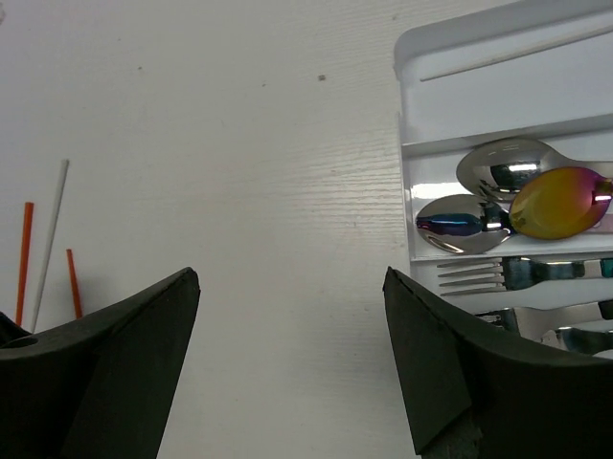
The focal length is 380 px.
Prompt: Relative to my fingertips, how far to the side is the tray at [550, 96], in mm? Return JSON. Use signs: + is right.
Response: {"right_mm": 173}

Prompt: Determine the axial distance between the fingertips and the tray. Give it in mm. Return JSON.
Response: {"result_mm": 155}

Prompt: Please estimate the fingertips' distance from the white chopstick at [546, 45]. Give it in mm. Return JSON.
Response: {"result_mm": 251}

